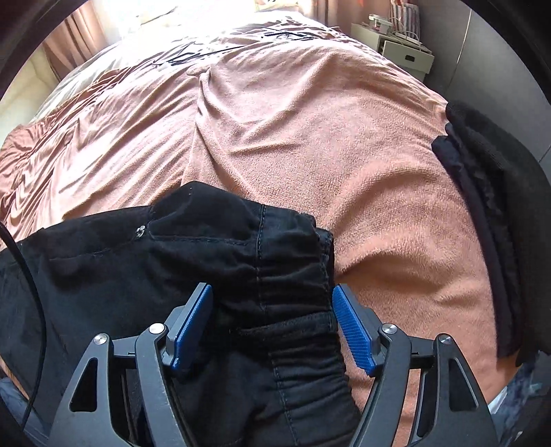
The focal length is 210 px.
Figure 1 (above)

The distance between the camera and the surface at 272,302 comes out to 12.9 cm.
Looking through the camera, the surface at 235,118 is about 29.7 cm away.
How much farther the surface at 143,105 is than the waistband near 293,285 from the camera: 22.8 cm.
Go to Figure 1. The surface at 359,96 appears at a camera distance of 29.9 cm.
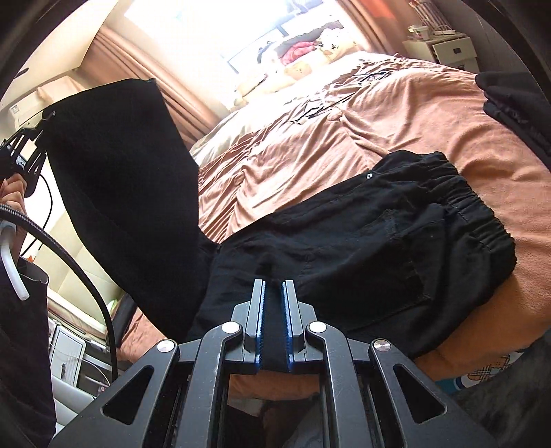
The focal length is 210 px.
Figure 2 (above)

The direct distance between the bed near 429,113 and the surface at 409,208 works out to 32.9 cm.
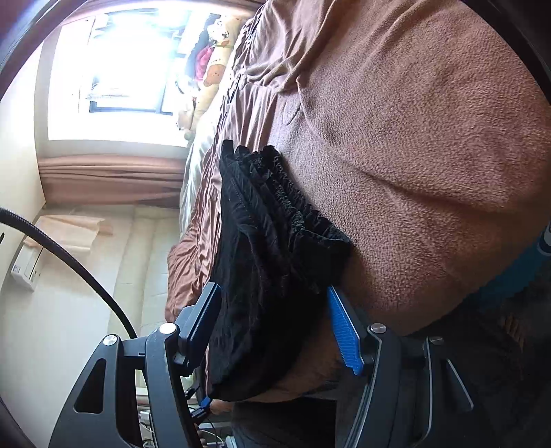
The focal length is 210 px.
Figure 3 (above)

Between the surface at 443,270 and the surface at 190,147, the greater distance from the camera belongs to the surface at 190,147.
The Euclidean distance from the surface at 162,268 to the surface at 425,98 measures 162.5 cm.
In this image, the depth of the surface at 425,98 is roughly 8.3 cm.
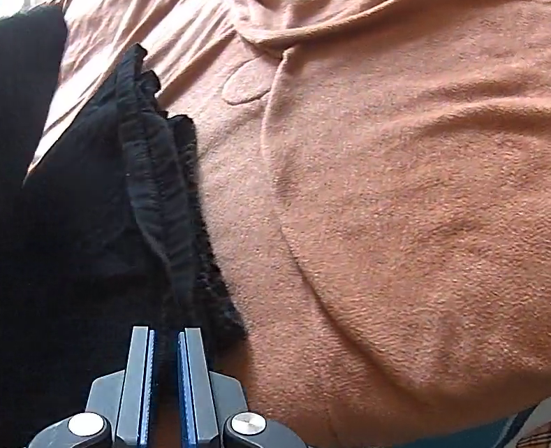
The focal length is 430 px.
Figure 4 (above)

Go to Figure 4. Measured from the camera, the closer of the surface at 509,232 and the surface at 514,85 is the surface at 509,232.
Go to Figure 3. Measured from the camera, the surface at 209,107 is 141.0 cm away.
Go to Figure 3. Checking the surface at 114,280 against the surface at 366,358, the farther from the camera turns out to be the surface at 114,280.
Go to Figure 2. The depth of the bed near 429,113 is 31.9 cm.
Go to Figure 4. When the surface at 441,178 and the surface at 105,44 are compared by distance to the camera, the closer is the surface at 441,178.
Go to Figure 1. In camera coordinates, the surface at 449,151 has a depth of 21.1 cm.
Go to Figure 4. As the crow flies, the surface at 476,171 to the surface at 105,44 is 52.8 cm.
